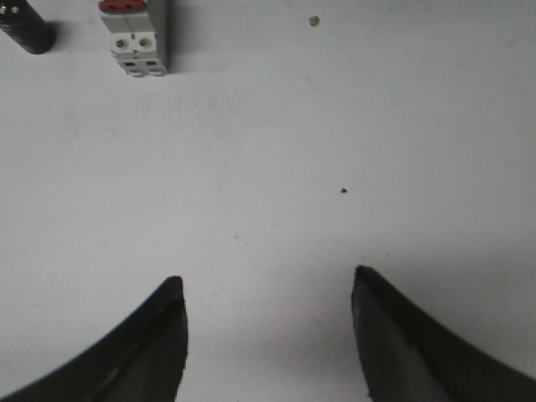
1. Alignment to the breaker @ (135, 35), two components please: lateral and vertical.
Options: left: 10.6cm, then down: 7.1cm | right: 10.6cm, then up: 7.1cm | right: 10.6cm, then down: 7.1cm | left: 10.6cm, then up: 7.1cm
left: 10.6cm, then up: 7.1cm
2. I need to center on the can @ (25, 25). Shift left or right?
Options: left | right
left
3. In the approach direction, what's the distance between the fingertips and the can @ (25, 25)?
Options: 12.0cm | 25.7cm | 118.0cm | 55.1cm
25.7cm
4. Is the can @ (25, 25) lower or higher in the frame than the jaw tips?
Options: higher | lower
higher
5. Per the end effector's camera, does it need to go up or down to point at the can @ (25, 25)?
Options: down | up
up
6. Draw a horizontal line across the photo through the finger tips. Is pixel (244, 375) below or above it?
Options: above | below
below
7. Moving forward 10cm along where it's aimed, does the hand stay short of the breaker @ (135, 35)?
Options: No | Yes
Yes
